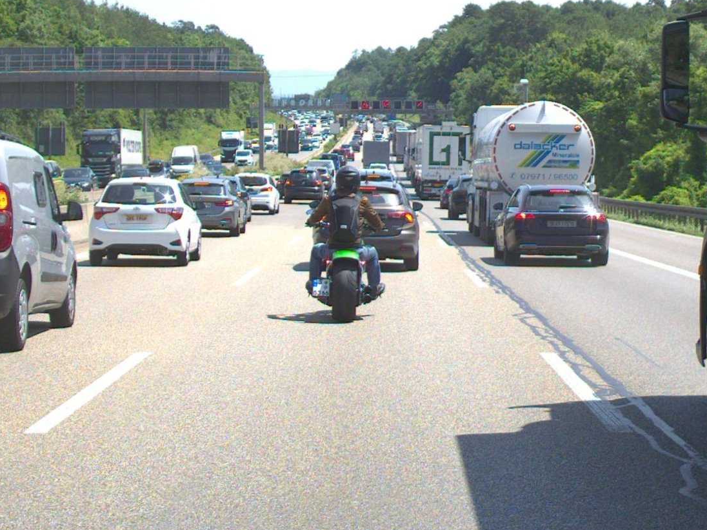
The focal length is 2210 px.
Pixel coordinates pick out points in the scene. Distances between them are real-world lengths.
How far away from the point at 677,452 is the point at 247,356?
6816 millimetres

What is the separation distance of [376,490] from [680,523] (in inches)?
65.2

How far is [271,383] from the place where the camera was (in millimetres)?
16256

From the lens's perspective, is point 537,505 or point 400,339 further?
point 400,339

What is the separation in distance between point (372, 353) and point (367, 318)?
12.5 ft

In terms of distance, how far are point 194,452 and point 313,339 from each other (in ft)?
27.0

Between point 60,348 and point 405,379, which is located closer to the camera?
point 405,379

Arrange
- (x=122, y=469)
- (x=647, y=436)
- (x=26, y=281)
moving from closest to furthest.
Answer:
(x=122, y=469)
(x=647, y=436)
(x=26, y=281)

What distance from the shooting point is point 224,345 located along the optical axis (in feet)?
64.4

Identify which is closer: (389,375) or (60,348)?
(389,375)

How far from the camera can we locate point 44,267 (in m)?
19.2

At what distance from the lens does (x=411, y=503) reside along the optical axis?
1033 centimetres

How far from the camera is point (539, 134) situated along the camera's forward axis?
167 feet

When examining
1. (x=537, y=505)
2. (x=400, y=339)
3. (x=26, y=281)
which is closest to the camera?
(x=537, y=505)

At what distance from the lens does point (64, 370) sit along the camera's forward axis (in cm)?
1739

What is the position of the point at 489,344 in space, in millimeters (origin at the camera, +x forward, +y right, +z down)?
(20155, 1244, 722)

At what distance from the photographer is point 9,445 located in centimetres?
1251

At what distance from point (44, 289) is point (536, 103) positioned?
3230 cm

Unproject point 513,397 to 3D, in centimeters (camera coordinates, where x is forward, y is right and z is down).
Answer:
(1533, 111, 92)

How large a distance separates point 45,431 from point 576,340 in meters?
8.53

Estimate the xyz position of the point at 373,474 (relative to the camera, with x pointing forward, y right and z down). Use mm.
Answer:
(11413, 101, 1069)

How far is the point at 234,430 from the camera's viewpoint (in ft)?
43.6

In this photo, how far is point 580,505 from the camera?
33.9 ft
